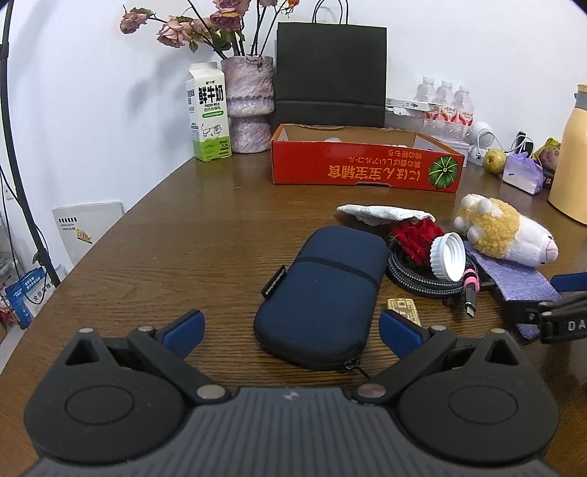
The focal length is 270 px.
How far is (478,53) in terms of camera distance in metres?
0.525

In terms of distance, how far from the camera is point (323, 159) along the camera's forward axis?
403 millimetres

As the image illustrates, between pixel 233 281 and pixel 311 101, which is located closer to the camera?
pixel 233 281

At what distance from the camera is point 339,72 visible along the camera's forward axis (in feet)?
1.720

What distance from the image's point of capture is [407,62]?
0.581 metres

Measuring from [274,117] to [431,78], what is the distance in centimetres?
44.6

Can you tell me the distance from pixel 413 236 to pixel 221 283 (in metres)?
0.173

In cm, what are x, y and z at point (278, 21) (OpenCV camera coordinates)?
(-3.6, -58.1, 53.8)

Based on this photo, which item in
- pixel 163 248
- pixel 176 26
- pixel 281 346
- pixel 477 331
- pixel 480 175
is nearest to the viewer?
pixel 281 346

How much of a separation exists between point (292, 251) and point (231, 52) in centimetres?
55.6

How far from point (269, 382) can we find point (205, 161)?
53.9 centimetres

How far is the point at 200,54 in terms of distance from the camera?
585mm

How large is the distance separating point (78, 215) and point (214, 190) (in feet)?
2.740

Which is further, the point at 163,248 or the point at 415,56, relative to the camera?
the point at 415,56

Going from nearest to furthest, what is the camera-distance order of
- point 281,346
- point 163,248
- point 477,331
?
1. point 281,346
2. point 477,331
3. point 163,248

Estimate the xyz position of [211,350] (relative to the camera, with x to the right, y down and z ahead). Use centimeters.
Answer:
(-5.4, 7.1, 17.0)

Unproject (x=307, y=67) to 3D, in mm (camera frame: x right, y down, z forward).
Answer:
(34, -398, 523)

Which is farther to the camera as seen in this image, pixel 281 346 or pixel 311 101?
pixel 311 101

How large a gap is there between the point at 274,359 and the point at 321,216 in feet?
0.679

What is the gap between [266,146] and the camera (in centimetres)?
63.8

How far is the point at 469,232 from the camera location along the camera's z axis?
0.241 meters

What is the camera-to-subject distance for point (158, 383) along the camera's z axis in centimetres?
5.8

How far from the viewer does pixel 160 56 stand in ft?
1.894
